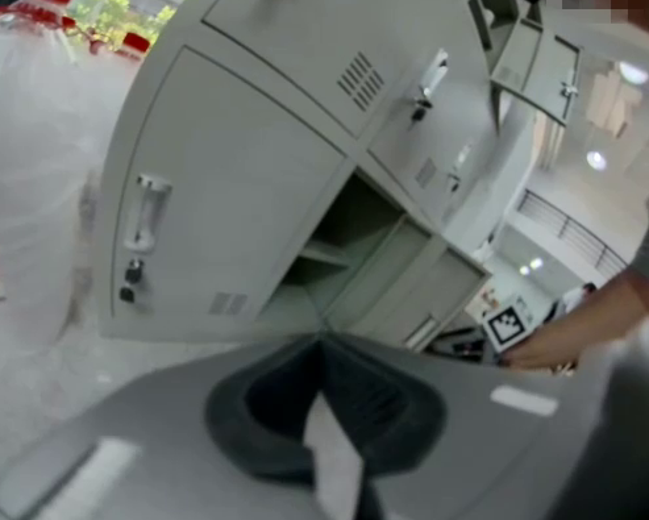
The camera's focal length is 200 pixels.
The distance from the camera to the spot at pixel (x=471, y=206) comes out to 0.66 m.
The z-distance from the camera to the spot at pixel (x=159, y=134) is 0.15 m.
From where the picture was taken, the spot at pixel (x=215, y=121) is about 0.17 m away.
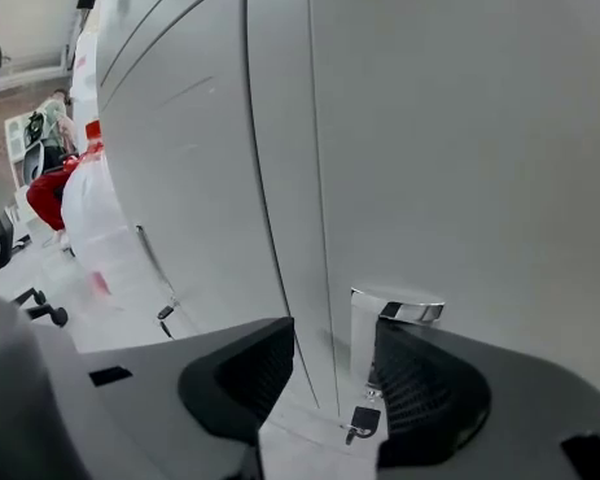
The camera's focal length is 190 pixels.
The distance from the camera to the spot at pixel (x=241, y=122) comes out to 0.08 m.
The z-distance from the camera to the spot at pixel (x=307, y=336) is 0.14 m.
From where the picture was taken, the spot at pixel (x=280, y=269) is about 0.11 m away.
